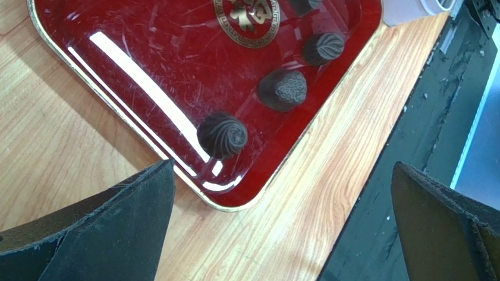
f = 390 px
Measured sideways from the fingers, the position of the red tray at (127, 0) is 3.4 inches left.
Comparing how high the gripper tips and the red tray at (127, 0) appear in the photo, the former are lower.
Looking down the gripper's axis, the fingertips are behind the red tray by 4.2 inches.
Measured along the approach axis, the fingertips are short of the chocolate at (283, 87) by 4.2 inches.
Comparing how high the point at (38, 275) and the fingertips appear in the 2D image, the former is lower.
